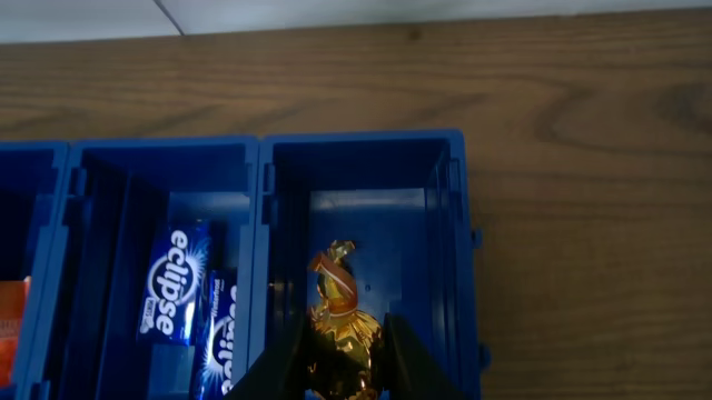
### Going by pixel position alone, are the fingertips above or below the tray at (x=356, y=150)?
below

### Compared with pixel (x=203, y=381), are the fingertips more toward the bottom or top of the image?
top

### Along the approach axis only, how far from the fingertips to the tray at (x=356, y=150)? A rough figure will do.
11 centimetres

